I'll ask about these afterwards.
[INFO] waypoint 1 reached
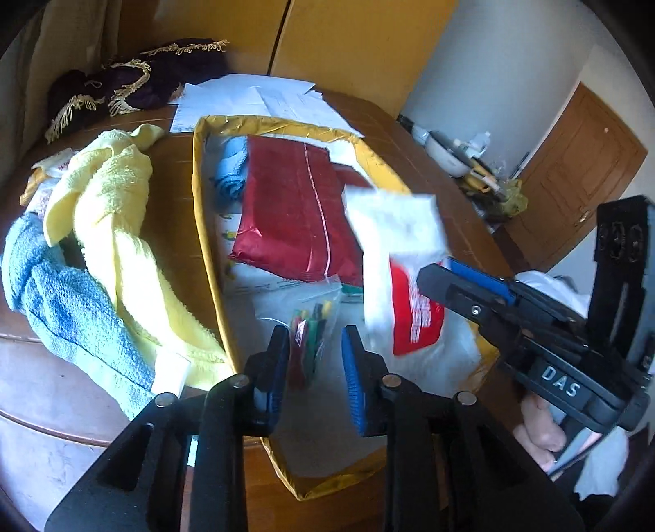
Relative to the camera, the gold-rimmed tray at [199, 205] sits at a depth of 5.2 in.
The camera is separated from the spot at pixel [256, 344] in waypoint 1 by 5.3 in.
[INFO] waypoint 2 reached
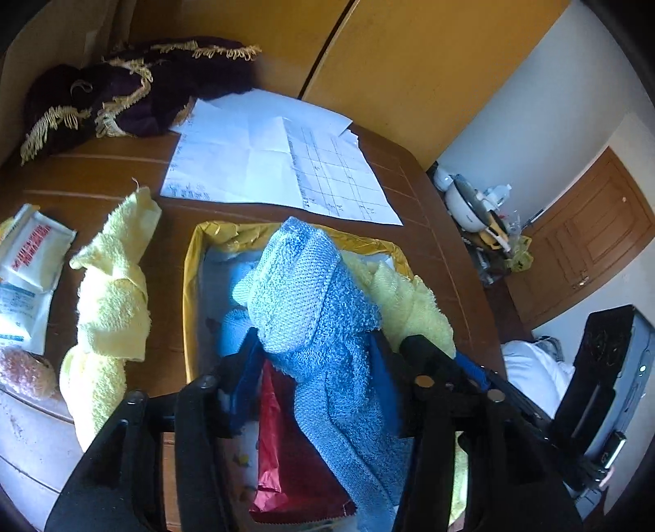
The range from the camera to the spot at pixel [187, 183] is 8.5 in.
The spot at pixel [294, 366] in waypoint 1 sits 5.0 in from the camera.
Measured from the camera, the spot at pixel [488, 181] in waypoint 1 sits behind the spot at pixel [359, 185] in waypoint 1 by 31.6 in.
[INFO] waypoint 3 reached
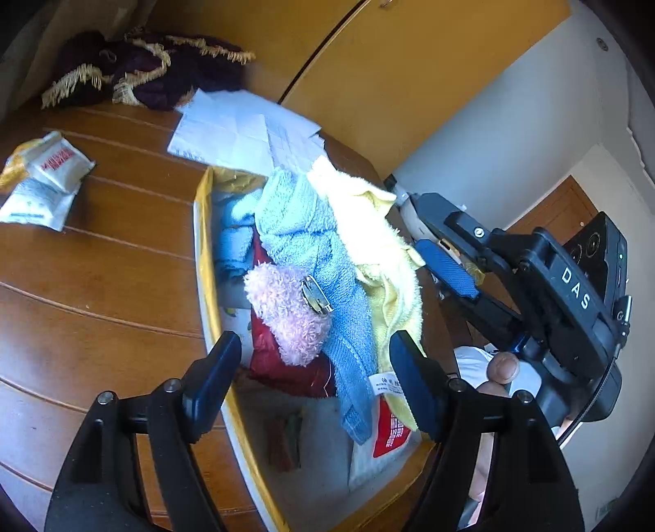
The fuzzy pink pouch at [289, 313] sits 4.9 in from the camera.
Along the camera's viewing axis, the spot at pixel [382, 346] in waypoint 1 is 5.3 in out.
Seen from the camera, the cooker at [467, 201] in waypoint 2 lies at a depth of 36.1 in.
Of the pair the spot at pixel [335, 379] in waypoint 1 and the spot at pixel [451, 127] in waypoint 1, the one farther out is the spot at pixel [451, 127] in waypoint 1.
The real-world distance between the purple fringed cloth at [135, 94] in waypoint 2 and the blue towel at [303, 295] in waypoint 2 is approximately 12.2 in.
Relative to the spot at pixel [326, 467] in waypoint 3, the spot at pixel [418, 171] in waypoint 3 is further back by 50.7 in.
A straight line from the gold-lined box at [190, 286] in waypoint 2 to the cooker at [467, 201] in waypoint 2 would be 43.8 in long.
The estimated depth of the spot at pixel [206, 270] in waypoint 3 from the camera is 5.5 in.
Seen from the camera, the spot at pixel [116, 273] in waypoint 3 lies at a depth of 5.5 in.
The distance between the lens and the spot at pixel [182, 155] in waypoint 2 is 9.2 in.
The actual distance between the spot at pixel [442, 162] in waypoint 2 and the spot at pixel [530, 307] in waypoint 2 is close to 71.2 in.
